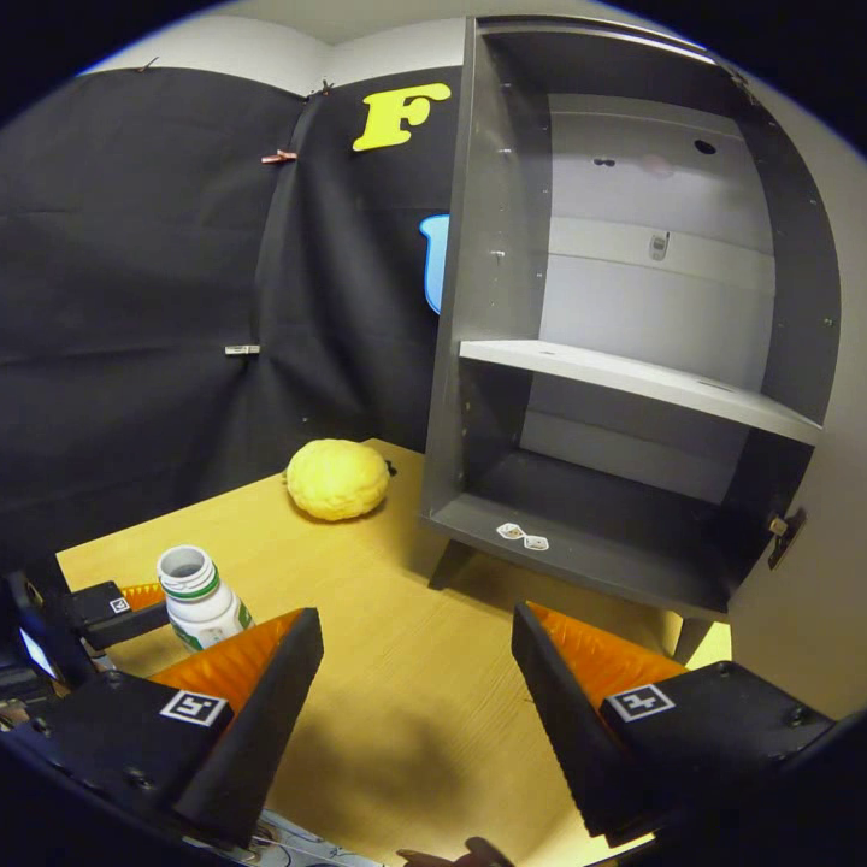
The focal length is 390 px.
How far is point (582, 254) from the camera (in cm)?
47.0
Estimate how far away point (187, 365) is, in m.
0.820
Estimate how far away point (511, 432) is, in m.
0.531
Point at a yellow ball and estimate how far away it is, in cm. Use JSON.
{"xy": [334, 477], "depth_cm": 54.5}
